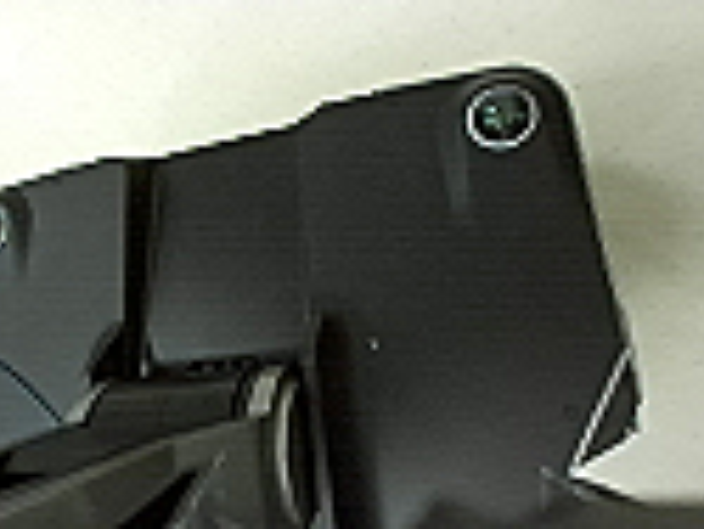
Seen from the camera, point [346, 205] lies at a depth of 448 millimeters.
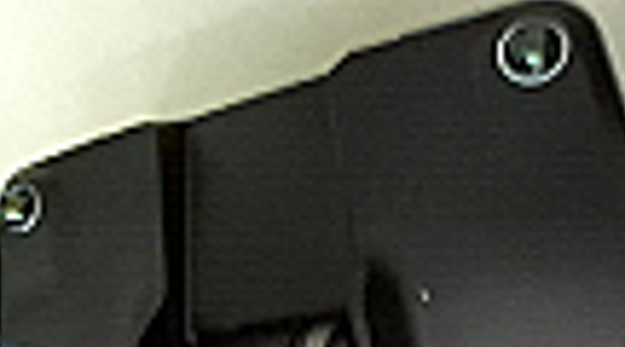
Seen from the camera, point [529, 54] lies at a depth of 411 millimeters.
